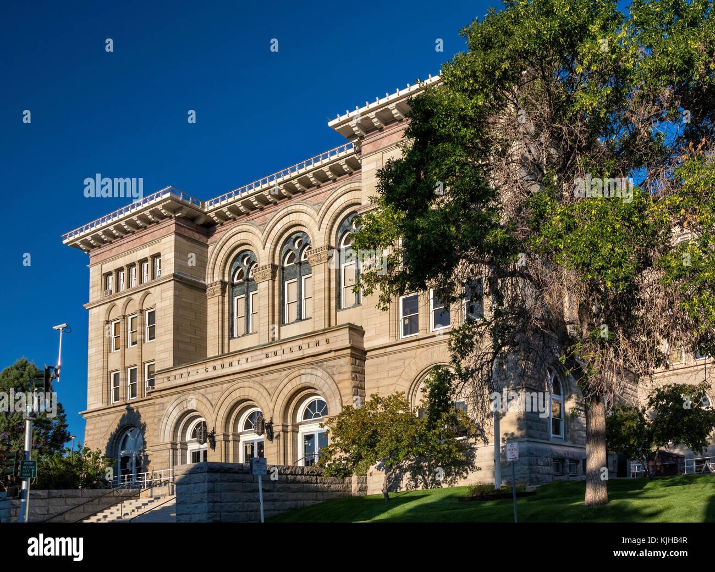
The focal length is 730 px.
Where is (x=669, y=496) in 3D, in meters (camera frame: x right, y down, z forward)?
(8.26, 5.60, 19.25)

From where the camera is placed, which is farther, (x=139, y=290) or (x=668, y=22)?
(x=139, y=290)

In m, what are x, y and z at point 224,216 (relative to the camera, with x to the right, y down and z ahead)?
(-8.02, -4.22, 43.84)

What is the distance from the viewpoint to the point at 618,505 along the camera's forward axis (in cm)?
1817

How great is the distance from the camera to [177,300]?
4238 cm

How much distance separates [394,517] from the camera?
76.3ft

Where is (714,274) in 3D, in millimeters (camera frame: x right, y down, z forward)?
(7606, -246, 15453)

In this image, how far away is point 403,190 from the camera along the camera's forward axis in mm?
20281

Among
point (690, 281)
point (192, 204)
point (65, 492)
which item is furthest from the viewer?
point (192, 204)

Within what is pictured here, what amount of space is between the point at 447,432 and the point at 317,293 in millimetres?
13380

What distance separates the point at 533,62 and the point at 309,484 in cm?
1839

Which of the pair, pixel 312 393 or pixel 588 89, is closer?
pixel 588 89

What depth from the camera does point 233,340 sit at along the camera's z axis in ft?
138

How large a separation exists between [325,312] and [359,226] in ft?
15.4

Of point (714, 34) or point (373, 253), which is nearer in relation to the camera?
point (714, 34)

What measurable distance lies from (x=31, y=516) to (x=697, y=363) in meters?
30.1

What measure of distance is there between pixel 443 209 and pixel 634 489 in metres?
11.3

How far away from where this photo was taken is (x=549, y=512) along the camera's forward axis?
18.8 meters

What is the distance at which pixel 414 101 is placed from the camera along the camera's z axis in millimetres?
21062

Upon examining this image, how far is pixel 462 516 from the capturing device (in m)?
19.8

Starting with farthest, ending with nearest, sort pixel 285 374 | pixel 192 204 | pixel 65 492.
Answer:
pixel 192 204 → pixel 285 374 → pixel 65 492

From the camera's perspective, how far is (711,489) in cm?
1972
